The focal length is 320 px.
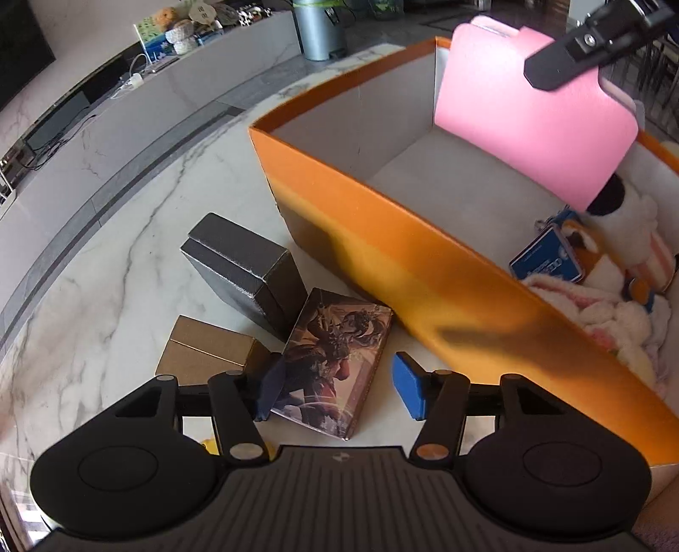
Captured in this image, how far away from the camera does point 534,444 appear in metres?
0.06

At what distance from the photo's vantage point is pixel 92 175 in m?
1.07

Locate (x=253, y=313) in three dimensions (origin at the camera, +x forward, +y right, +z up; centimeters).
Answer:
(19.4, -5.5, -1.9)

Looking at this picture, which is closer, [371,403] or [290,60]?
[371,403]

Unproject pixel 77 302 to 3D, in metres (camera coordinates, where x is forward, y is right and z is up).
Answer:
(0.272, -0.305, -0.021)

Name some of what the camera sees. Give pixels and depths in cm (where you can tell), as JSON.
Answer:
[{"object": "blue card", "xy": [547, 259], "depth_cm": 16.8}, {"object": "brown cardboard box", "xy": [203, 353], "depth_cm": 15.7}, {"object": "illustrated card box", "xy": [335, 365], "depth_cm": 17.9}, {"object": "black box", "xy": [246, 272], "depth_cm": 15.9}, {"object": "notebook", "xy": [534, 115]}]

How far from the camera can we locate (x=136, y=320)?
24.5 cm

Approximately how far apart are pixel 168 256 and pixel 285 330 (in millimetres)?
160

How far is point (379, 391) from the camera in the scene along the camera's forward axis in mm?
191

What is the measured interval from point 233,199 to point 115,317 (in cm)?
17.0

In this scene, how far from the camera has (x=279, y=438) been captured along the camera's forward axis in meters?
0.18

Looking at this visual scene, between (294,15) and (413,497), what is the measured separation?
78.46 inches

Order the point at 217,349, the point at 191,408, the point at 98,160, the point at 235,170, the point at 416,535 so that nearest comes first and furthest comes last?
the point at 416,535 → the point at 191,408 → the point at 217,349 → the point at 235,170 → the point at 98,160

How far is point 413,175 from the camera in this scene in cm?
27.6

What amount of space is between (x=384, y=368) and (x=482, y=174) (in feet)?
0.67

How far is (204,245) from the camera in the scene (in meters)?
0.17

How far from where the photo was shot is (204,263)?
0.17 m

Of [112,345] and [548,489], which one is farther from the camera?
[112,345]
